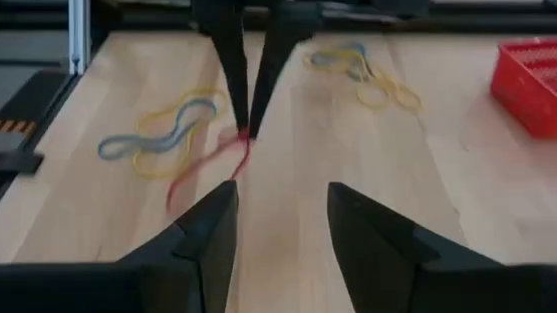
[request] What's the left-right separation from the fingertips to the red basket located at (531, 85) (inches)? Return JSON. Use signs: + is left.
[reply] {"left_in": -10.8}
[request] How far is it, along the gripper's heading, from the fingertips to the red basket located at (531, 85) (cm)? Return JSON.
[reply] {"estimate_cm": 23.5}
